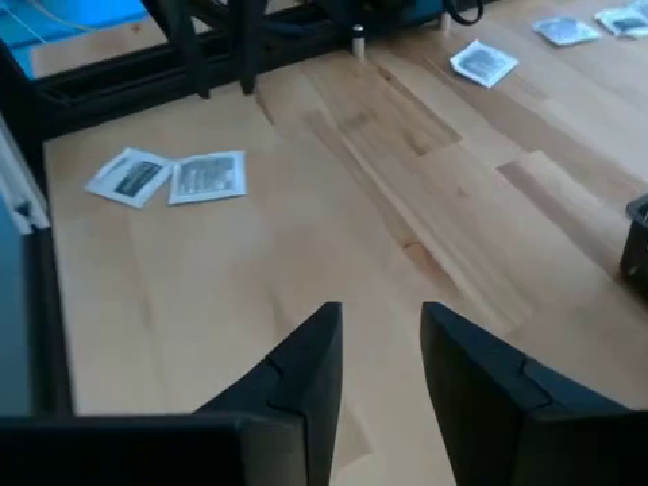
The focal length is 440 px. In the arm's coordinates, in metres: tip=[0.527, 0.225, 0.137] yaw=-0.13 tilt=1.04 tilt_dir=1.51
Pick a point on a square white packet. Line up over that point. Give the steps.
Square white packet: at (131, 176)
Where the gripper would land: (399, 454)
Error right in the picture ≈ -0.197 m
Error up in the picture ≈ 0.203 m
Picture right, in the arm's axes = (cos(yaw), sin(yaw)) = (cos(-0.13), sin(-0.13)) = (0.992, -0.130)
Picture up, in the arm's axes = (-sin(yaw), cos(yaw)) = (0.130, 0.992)
Move = error right * picture right + error up * picture up = -0.197 * (0.992, -0.130) + 0.203 * (0.130, 0.992) = (-0.169, 0.227) m
Goal = tip + move = (0.527, 0.225) + (-0.169, 0.227) = (0.358, 0.452) m
Length of the move = sqrt((-0.169)^2 + 0.227^2) = 0.283 m
Already lined up (within 0.02 m)? 0.283 >= 0.02, so no
